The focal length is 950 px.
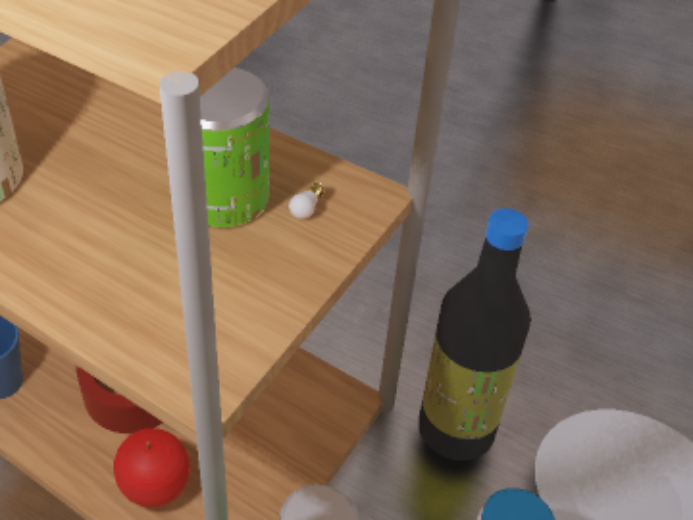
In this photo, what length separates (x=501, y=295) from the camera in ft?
2.706

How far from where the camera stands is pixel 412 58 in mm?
1423

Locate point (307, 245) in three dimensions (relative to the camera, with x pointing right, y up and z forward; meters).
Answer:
(-0.032, 0.011, 0.742)

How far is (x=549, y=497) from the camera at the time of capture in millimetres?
945

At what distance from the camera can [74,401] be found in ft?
3.188

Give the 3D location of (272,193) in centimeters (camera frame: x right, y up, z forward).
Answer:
(-6.1, 5.4, 77.8)

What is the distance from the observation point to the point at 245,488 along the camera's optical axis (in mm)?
924

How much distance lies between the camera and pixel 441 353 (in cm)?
88.7

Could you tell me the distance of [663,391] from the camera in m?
1.057

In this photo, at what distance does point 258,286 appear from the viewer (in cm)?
71.1

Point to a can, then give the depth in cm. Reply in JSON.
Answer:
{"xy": [235, 149], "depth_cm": 68.5}
